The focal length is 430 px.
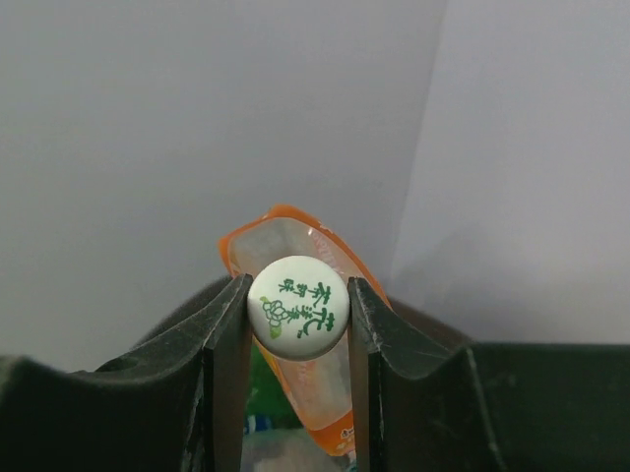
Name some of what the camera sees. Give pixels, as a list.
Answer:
- orange-labelled clear bottle [318,365]

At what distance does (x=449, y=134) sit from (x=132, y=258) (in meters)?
0.355

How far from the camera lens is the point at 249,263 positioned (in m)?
0.170

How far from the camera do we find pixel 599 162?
0.215 m

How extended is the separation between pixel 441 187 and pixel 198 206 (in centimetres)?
24.6

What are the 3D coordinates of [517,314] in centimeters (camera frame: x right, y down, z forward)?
(14.0, 5.4, 29.3)

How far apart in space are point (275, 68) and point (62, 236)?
0.911 feet

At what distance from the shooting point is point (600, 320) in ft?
0.733

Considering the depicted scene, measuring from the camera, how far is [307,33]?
36.4cm

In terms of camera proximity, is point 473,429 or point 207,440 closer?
point 473,429

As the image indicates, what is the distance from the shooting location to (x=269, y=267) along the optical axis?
12.8 centimetres

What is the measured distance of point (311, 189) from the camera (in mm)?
460

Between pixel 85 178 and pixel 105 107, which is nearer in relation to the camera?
pixel 105 107

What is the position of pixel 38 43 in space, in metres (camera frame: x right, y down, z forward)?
(-0.217, -0.152, 0.335)

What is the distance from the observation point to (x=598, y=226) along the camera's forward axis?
219 millimetres

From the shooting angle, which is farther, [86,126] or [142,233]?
[142,233]

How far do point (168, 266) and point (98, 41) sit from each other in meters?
0.243

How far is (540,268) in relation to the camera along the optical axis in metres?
0.267
